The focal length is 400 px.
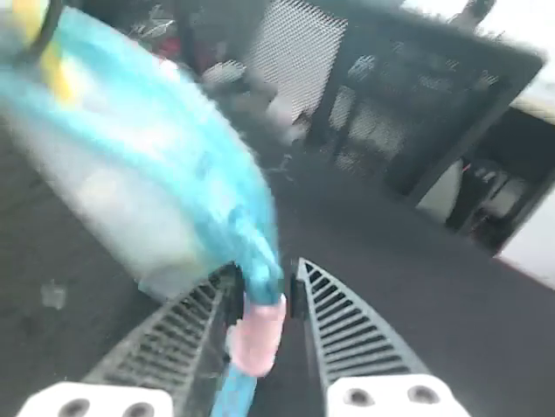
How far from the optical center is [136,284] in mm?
294

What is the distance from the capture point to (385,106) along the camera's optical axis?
49.0cm

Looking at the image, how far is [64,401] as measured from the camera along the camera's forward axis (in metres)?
0.07

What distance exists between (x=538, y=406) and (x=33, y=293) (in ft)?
1.21

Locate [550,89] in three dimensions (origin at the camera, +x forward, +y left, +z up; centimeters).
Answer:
(125.4, -85.8, 37.5)

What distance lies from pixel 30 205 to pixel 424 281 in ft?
1.16

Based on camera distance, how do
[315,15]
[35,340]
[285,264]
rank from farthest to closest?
[315,15] > [285,264] > [35,340]

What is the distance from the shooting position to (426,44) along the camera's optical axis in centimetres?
42.3

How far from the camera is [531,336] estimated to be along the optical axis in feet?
1.12

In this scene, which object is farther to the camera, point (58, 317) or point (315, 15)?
point (315, 15)

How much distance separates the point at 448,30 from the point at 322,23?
14.3 centimetres

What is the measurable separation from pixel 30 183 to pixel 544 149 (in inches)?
55.46

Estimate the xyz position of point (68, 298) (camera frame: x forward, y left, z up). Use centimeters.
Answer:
(27.4, 14.5, -6.2)

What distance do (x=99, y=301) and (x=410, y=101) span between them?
0.39 meters

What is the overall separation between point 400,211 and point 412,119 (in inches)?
4.60

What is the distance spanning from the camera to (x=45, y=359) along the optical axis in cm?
23.9

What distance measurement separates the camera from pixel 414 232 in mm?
422

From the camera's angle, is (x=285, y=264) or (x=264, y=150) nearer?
(x=285, y=264)

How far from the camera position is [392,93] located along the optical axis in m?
0.48

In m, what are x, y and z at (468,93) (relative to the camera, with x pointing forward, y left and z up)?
(0.426, -0.203, 0.123)

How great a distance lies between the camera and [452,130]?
0.45 meters

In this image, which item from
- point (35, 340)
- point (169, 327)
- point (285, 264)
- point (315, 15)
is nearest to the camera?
point (169, 327)

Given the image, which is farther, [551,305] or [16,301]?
[551,305]
